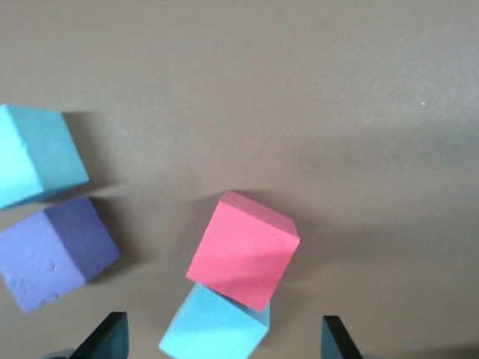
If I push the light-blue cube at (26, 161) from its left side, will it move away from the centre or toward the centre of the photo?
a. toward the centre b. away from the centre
a. toward the centre
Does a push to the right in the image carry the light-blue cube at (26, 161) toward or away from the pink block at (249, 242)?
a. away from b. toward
b. toward
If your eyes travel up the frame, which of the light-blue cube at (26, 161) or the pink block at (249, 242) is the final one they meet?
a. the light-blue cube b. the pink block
a. the light-blue cube
